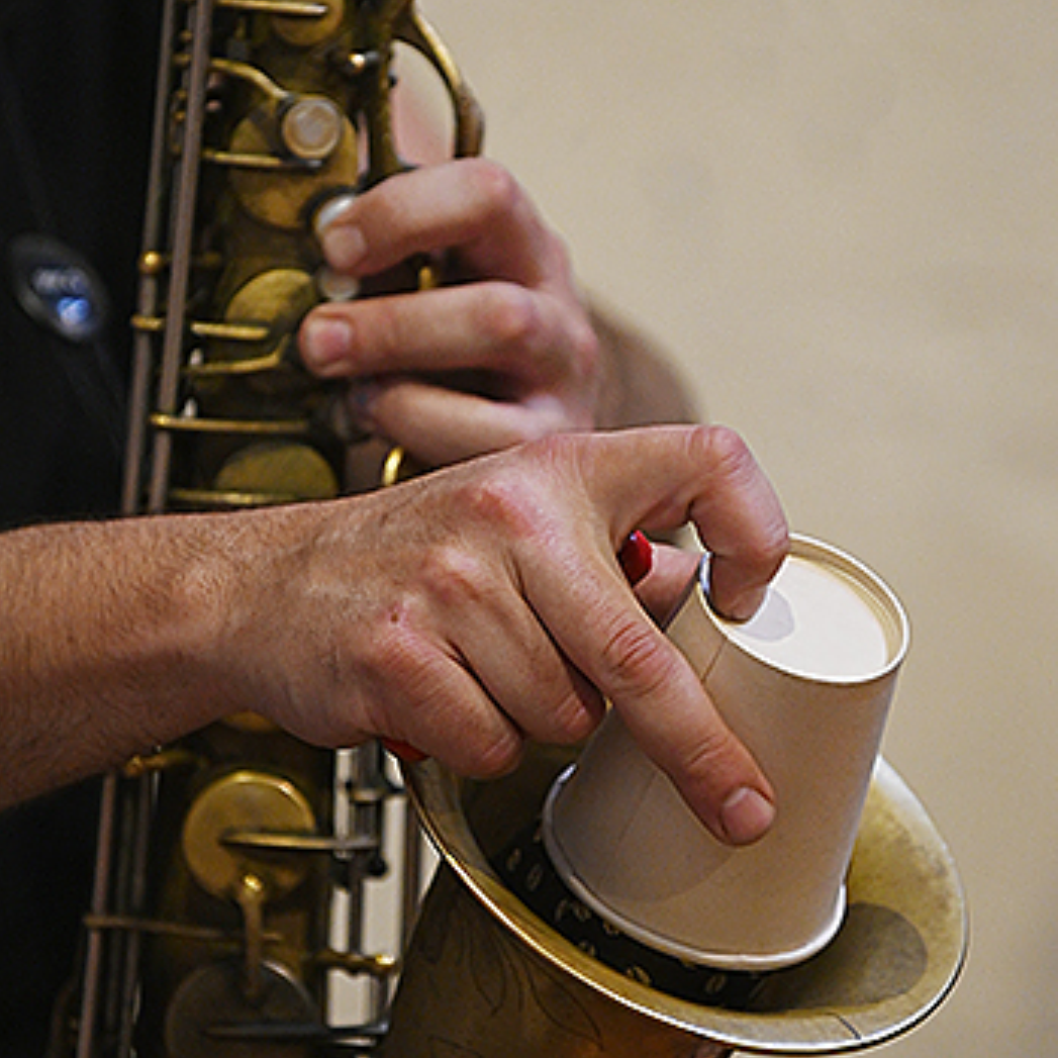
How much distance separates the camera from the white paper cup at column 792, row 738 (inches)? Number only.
25.3

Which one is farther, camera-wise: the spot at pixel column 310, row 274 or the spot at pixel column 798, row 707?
spot at pixel column 310, row 274

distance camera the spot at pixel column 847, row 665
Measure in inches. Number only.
25.4

